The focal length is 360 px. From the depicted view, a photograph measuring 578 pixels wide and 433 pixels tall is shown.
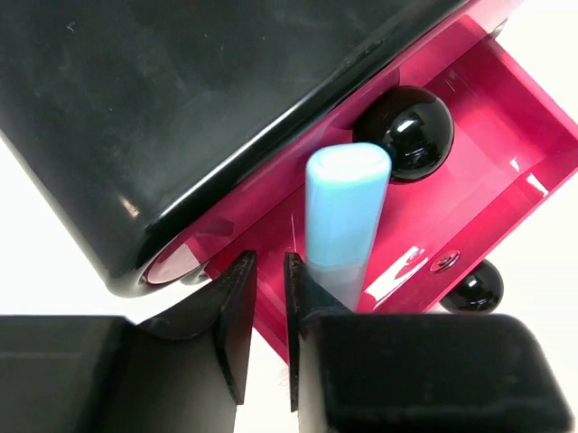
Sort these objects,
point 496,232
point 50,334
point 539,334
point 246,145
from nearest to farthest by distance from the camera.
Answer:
point 50,334, point 246,145, point 496,232, point 539,334

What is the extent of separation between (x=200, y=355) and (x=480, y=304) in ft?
0.475

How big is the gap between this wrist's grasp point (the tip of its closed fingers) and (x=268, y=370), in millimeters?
135

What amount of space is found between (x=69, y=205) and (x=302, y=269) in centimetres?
7.1

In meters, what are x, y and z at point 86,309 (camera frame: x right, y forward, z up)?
(-0.147, 0.263, -0.067)

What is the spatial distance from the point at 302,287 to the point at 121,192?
54 millimetres

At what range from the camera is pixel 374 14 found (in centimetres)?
8.3

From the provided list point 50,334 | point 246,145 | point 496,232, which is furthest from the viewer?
point 496,232

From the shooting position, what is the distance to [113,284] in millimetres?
94

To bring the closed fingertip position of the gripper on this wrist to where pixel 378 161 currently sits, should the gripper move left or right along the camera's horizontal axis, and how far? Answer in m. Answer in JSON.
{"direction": "right", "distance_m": 0.030}

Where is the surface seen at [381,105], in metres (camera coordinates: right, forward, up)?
(0.029, 0.104, 0.034)

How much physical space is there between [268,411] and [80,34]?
24.5 centimetres

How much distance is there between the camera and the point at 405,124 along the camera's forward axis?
103 millimetres

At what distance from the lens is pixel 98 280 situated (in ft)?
0.869

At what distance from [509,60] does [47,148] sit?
7.45 inches

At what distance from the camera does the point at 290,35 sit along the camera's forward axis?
8.4 centimetres

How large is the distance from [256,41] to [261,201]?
0.157 ft

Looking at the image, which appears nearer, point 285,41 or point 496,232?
point 285,41

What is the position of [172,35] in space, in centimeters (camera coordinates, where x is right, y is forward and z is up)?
(-2.7, 8.5, 4.5)

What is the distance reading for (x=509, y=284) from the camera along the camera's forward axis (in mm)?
248

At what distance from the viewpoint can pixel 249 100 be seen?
0.082 metres

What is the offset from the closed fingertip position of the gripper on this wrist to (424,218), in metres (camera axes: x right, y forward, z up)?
(0.082, 0.042, 0.017)

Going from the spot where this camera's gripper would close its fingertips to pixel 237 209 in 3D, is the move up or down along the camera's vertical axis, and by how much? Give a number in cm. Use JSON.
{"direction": "up", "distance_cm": 2.0}

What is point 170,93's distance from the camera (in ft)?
0.275

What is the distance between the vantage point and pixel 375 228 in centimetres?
11.2

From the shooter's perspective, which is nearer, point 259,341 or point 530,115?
point 530,115

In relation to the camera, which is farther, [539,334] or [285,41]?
[539,334]
